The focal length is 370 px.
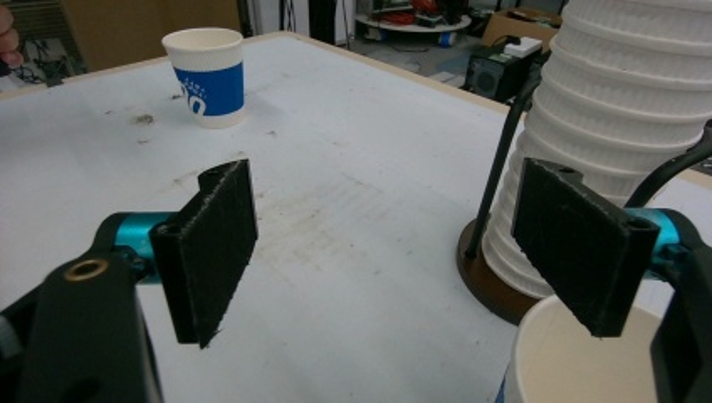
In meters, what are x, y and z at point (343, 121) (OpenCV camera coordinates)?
(-0.015, -0.095, 0.441)

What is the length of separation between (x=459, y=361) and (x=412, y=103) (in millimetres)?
355

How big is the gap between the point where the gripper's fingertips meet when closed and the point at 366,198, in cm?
21.6

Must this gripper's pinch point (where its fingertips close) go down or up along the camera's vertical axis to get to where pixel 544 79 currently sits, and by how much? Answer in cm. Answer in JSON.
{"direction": "up", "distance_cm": 6.9}

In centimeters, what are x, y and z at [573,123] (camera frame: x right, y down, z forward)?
(10.3, -3.7, 17.3)

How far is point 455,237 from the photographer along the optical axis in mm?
294

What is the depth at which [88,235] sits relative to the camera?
0.283 m

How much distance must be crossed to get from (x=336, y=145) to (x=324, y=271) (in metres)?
0.176

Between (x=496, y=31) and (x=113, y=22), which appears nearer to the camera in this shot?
(x=113, y=22)

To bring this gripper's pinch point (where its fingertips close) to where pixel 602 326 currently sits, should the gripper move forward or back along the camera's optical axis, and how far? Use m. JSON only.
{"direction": "back", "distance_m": 0.037}

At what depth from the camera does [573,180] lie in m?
0.088

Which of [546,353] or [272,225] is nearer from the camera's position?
[546,353]

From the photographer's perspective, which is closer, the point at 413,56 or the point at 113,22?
the point at 113,22

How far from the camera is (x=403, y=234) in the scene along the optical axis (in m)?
0.294

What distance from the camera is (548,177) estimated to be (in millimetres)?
92

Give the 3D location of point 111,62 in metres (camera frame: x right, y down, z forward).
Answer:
(-1.109, -0.626, 1.644)

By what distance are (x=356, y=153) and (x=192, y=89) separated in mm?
190

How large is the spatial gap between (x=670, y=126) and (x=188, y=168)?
0.360 m

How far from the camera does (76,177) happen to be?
34.1 cm

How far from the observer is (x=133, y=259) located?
74 mm

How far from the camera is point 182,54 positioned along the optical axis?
0.365 metres

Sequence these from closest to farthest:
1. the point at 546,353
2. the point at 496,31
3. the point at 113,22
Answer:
the point at 546,353 < the point at 113,22 < the point at 496,31

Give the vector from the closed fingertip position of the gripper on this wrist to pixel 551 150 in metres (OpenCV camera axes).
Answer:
(0.091, -0.032, 0.074)

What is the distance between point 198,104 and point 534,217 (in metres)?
0.390

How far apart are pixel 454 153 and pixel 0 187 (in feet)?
1.418

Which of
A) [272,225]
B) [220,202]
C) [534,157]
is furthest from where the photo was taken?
[272,225]

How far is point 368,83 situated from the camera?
1.769 feet
